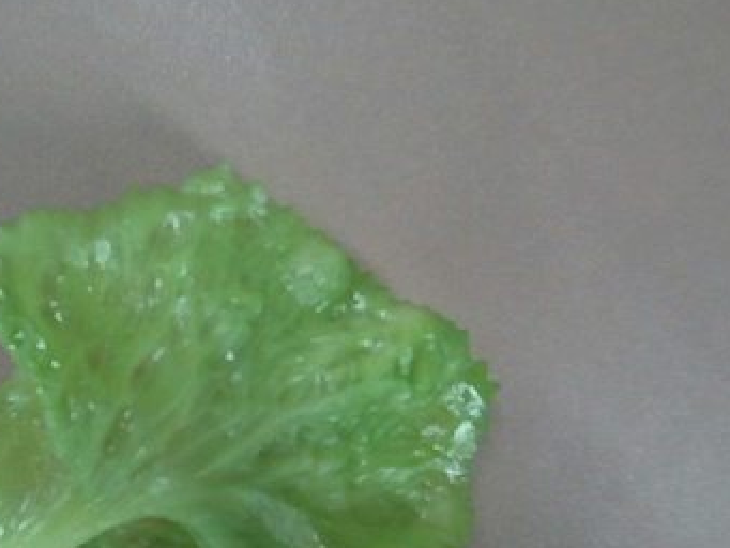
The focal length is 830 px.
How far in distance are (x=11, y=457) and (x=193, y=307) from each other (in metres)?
0.043

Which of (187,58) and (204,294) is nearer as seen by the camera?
(204,294)

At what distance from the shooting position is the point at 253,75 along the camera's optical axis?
21.1cm

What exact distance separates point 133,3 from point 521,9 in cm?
9.5

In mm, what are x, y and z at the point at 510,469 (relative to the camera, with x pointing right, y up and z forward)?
(39, -53, 222)

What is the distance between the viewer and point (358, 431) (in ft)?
0.494

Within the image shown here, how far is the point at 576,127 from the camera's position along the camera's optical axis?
21.7cm

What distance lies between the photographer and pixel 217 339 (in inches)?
5.74

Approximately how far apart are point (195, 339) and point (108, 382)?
0.017 metres

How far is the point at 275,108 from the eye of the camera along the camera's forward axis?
0.695 feet

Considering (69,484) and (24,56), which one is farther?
(24,56)

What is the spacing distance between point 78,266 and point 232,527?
0.178ft

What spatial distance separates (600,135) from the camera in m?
0.217

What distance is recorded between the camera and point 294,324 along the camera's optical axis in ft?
0.491

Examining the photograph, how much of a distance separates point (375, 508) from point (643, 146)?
12.2 cm

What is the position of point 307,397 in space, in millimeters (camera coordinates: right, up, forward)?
(-10, -22, 147)

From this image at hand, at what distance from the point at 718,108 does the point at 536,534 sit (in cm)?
12.0

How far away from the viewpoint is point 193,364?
0.473ft

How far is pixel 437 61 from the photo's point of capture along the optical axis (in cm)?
21.4

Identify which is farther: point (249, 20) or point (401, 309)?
point (249, 20)

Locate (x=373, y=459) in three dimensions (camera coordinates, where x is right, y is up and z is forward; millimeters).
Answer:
(2, -34, 152)
